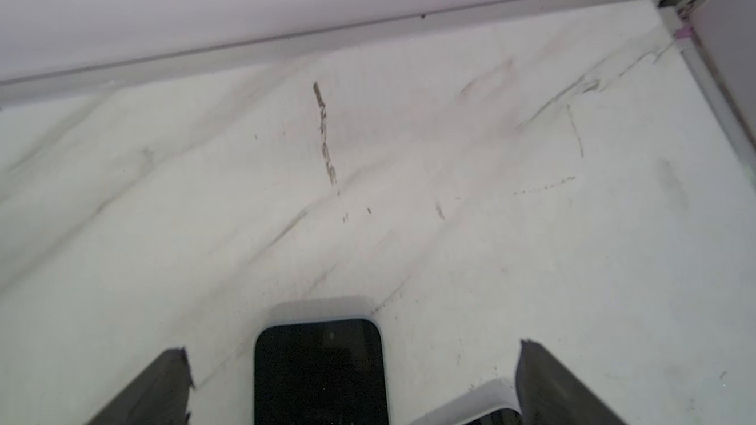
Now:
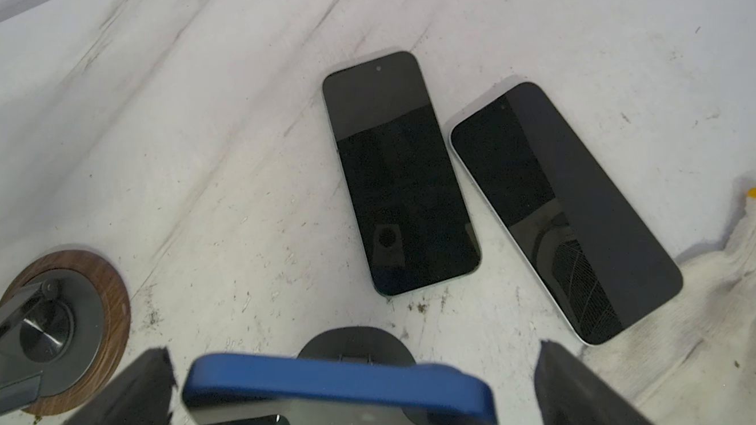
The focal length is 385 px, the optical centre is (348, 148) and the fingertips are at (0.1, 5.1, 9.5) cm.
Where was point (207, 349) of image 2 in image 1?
out of view
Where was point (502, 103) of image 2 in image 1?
out of view
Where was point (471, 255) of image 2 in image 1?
out of view
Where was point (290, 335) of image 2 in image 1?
out of view
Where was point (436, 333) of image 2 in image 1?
out of view
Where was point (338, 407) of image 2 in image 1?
out of view
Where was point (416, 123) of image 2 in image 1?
[362, 421]
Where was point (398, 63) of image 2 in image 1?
[355, 333]
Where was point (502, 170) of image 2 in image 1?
out of view
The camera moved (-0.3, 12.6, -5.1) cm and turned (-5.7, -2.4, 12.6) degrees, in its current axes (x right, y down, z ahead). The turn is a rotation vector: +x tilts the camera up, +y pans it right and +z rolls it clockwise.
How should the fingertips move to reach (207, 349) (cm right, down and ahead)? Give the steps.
Same point in image 1: out of view, so can't triangulate
Estimated depth ≈ 24.7 cm
Right of the camera ≈ -9.0 cm
Down from the camera ≈ 12.1 cm
From the fingertips = (right, down, depth) - fingertips = (-9.0, 12.1, 24.7) - (0.1, 5.1, 9.5) = (-9.1, 7.0, 15.2) cm
Between the fingers? no
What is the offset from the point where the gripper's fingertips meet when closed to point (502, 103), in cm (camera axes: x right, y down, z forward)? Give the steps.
Same point in image 1: out of view, so can't triangulate
Estimated depth ≈ 26.0 cm
Right of the camera ≈ 10.4 cm
Down from the camera ≈ -2.8 cm
From the fingertips = (right, down, depth) - fingertips = (10.4, -2.8, 26.0) - (0.1, 5.1, 9.5) = (10.3, -7.9, 16.5) cm
Between the fingers? no
